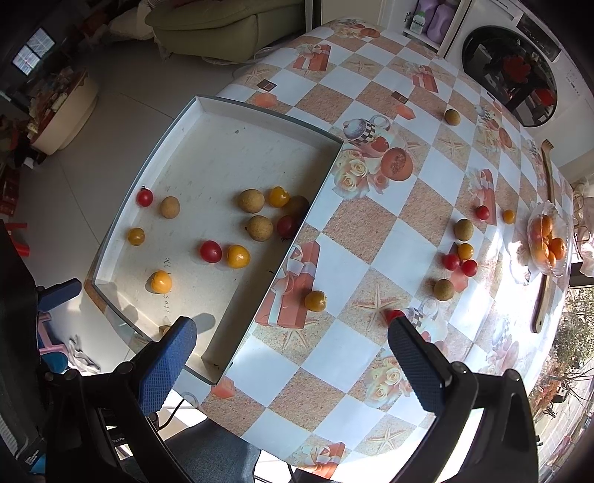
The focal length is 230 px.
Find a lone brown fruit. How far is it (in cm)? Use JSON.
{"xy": [451, 116], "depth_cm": 23.7}
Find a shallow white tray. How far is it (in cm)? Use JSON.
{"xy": [260, 112], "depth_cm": 23.3}
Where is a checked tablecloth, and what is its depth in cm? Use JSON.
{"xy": [371, 223], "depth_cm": 24.2}
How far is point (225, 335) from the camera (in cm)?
23.0
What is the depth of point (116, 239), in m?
0.230
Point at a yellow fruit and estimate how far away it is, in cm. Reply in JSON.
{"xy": [316, 301], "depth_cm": 21.8}
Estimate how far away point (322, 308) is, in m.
0.218
